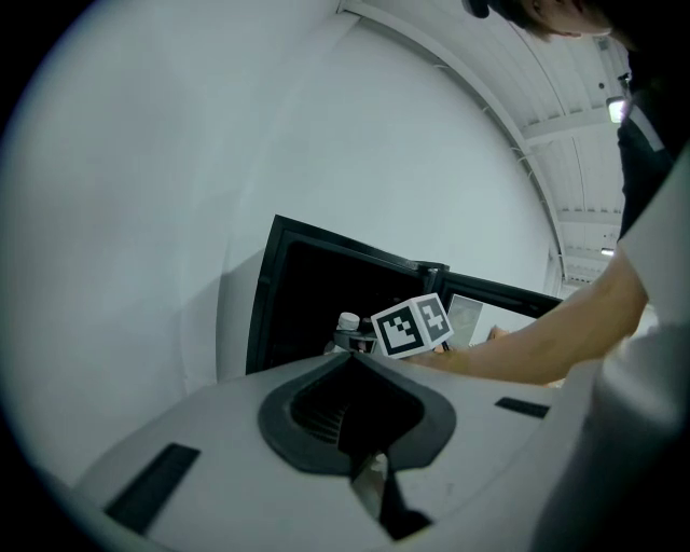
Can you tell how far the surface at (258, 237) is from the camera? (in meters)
The surface at (258, 237) is at a depth of 0.541 m.

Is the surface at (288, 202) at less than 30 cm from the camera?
No

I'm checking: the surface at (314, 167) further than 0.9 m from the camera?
No

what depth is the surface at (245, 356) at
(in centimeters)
The depth of the surface at (245, 356) is 58.6 cm.

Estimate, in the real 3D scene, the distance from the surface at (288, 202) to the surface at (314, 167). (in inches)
The direct distance between the surface at (288, 202) and the surface at (314, 167) works out to 6.7 in.

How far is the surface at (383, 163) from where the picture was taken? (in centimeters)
In this image, the depth of the surface at (383, 163) is roughly 64.2 cm.

